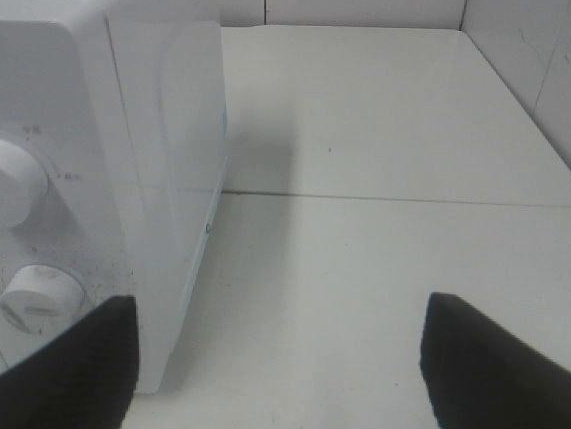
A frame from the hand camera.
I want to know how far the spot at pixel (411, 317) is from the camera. About 0.406 m
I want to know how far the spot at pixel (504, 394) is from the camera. About 0.085 m
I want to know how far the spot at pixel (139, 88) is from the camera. About 0.253 m
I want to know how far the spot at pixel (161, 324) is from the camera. About 0.315 m
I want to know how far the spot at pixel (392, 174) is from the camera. About 0.577 m
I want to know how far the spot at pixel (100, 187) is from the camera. About 0.226 m
